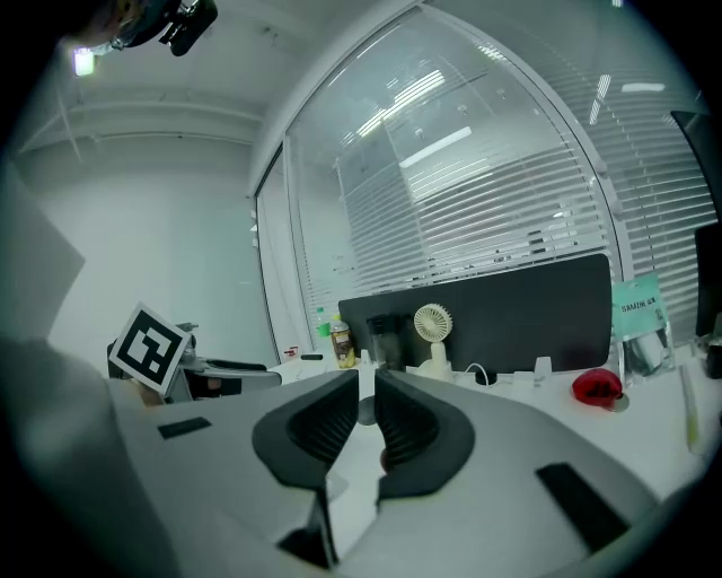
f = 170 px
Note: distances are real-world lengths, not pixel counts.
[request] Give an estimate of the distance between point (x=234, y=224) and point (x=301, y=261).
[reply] The actual distance between point (x=234, y=224) and point (x=301, y=261) is close to 118.3 cm.
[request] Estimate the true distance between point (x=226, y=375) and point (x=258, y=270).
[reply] Measured in 3D, the distance from point (x=226, y=375) to point (x=258, y=270) is 176.3 cm.
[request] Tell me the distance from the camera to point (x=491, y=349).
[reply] The photo places point (x=491, y=349) at a depth of 33.2 cm.
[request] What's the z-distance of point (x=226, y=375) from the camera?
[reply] From the lens, point (x=226, y=375) is about 14.3 cm away.
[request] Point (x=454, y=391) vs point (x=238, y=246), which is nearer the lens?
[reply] Looking at point (x=454, y=391) and point (x=238, y=246), the camera sits closer to point (x=454, y=391).
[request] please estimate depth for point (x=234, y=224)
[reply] The distance from the camera to point (x=234, y=224) comes out to 144.5 cm.
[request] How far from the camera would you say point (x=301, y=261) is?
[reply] From the viewpoint of this photo, point (x=301, y=261) is 97.4 cm away.
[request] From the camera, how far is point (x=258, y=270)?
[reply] The photo places point (x=258, y=270) at a depth of 160.6 cm.
